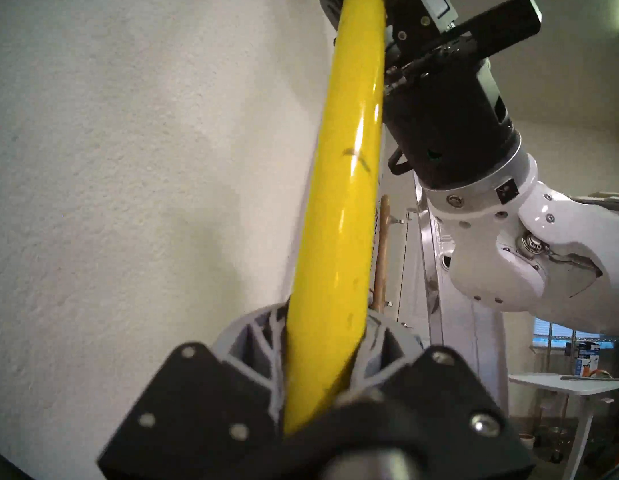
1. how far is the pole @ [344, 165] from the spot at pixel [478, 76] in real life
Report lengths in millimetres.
104 millimetres
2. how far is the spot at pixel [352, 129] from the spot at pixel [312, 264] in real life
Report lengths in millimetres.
53 millimetres
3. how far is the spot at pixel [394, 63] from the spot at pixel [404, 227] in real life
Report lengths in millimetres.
2932 millimetres
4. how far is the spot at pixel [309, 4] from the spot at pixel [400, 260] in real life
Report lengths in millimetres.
2689 millimetres
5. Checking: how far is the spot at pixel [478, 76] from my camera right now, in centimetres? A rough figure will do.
13 centimetres
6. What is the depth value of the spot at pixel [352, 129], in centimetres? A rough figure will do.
10 centimetres
